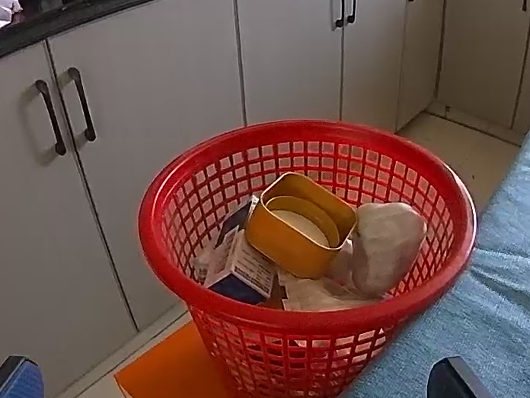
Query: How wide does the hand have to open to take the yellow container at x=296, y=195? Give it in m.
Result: 0.066
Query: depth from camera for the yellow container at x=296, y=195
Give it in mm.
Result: 338
